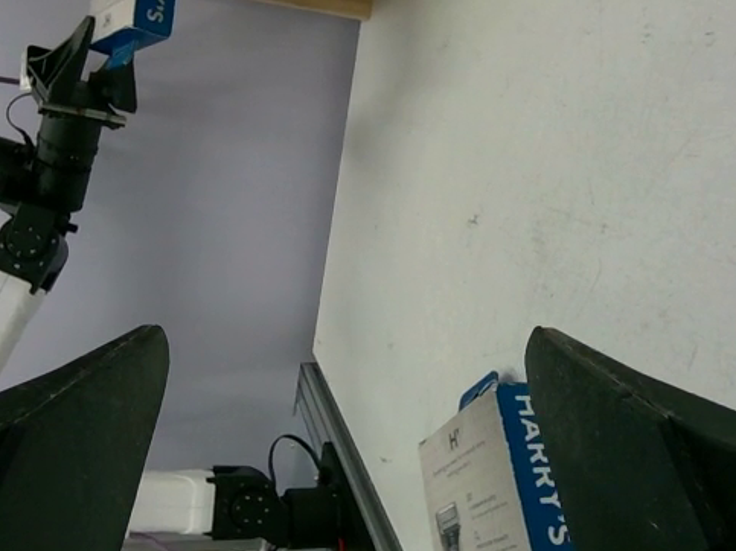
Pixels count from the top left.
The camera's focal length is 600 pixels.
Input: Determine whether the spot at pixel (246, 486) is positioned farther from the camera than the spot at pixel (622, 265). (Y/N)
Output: Y
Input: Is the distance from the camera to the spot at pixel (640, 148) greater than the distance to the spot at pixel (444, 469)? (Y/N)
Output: N
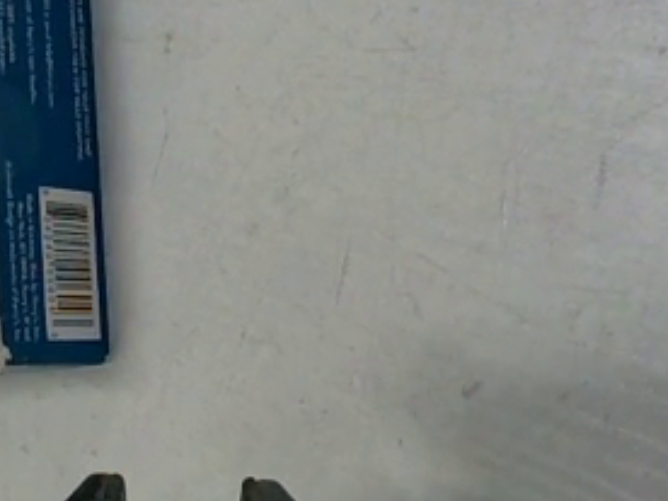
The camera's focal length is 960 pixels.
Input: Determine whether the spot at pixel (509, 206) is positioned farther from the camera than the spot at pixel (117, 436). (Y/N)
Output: N
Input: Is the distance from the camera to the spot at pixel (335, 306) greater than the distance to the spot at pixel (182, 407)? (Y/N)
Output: N
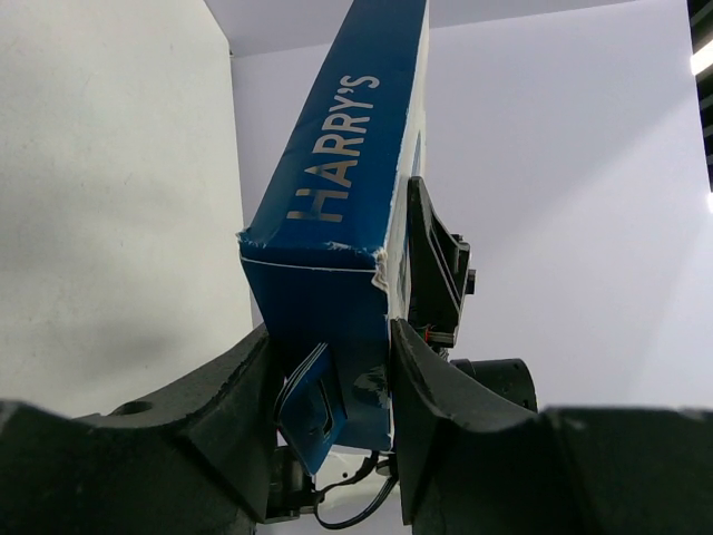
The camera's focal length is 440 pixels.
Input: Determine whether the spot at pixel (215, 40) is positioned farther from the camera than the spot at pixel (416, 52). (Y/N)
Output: Y
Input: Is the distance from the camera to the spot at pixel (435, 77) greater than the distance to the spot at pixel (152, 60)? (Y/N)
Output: Y
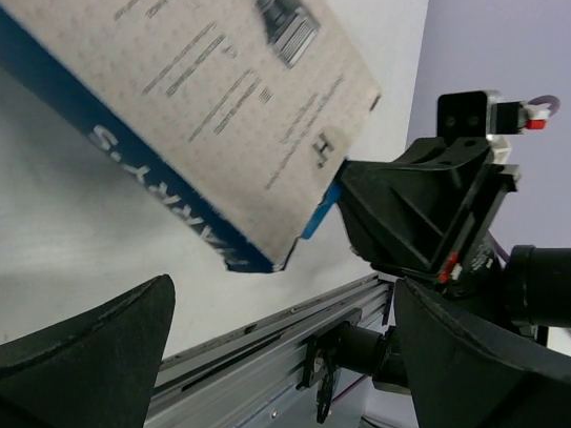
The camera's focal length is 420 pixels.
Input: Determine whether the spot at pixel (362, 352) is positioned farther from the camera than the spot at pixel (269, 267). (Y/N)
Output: Y
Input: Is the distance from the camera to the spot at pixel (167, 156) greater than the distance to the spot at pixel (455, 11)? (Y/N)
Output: N
